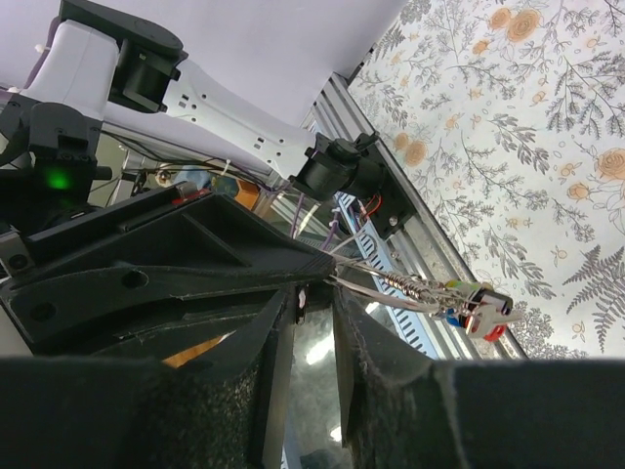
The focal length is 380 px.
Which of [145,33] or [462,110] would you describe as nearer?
[145,33]

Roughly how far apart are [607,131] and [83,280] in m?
0.46

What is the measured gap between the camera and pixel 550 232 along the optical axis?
0.40m

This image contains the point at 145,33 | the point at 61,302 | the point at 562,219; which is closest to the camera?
the point at 61,302

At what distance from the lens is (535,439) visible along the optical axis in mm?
30

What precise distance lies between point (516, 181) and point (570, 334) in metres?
0.18

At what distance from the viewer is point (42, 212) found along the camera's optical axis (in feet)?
0.75

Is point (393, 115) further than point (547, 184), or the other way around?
point (393, 115)

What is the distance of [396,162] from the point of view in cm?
59.9

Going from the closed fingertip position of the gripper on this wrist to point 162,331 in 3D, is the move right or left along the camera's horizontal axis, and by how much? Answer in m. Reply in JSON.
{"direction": "left", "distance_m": 0.064}

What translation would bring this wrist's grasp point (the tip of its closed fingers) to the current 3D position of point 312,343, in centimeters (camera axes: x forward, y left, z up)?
(52.8, 0.6, -16.6)

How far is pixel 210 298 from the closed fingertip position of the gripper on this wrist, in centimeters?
4.6

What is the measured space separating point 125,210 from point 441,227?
1.377ft

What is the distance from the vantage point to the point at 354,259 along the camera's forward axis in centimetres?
62.9

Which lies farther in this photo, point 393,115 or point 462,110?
point 393,115

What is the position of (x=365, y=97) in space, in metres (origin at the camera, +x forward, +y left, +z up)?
(0.694, -0.091, 0.258)

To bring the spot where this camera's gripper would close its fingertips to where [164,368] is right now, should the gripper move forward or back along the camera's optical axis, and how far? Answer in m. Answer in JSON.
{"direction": "back", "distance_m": 0.116}

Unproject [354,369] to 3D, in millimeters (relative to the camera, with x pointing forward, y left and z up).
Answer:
(65, -6, -22)

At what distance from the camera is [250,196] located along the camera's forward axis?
36.77 inches

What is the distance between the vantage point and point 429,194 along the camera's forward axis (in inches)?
21.09

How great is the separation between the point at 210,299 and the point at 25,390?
0.13 m

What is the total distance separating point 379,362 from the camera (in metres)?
0.07

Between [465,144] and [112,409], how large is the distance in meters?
0.54

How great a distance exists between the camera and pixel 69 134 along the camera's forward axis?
24.8 centimetres

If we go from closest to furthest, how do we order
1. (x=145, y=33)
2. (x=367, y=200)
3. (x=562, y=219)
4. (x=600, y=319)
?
(x=600, y=319) → (x=562, y=219) → (x=145, y=33) → (x=367, y=200)

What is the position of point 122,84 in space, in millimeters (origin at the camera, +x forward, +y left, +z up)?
(435, 222, 177)

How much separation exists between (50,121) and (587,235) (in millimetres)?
463
